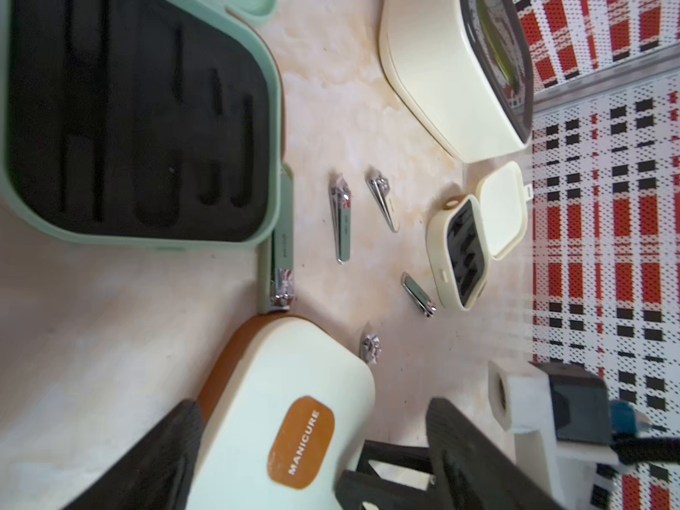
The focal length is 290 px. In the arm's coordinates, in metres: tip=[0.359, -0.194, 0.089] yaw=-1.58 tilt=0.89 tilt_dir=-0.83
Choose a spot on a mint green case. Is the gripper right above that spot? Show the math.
Mint green case: at (230, 25)
Going straight down, the gripper lands at: (227, 370)
Error right in the image: about -0.007 m
Error up in the image: about 0.158 m
Image right, in the arm's axes = (cos(yaw), sin(yaw)) = (cos(-1.58), sin(-1.58)) = (-0.009, -1.000)
Image up, in the arm's axes = (-sin(yaw), cos(yaw)) = (1.000, -0.009)
Move = error right * image right + error up * image up = -0.007 * (-0.009, -1.000) + 0.158 * (1.000, -0.009) = (0.158, 0.006) m
Target = tip + move = (0.359, -0.194) + (0.158, 0.006) = (0.517, -0.188) m
Length of the move = sqrt(0.158^2 + 0.006^2) = 0.158 m
Lined up (within 0.02 m)? 0.158 >= 0.02, so no
